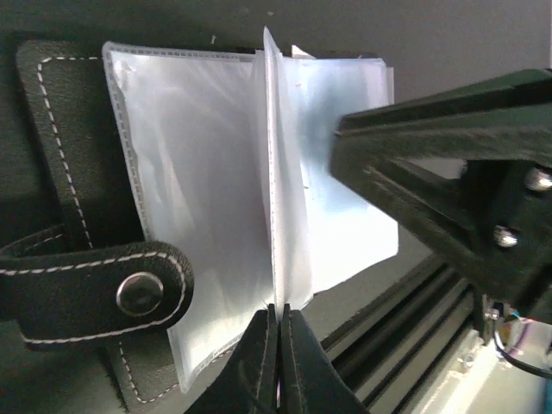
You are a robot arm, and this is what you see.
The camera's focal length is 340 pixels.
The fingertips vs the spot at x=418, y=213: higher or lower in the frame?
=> lower
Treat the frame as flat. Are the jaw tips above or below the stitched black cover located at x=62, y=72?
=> below
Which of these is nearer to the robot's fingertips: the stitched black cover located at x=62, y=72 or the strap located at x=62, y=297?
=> strap
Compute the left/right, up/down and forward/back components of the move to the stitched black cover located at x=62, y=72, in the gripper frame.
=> 54 mm left, 66 mm up and 17 mm forward
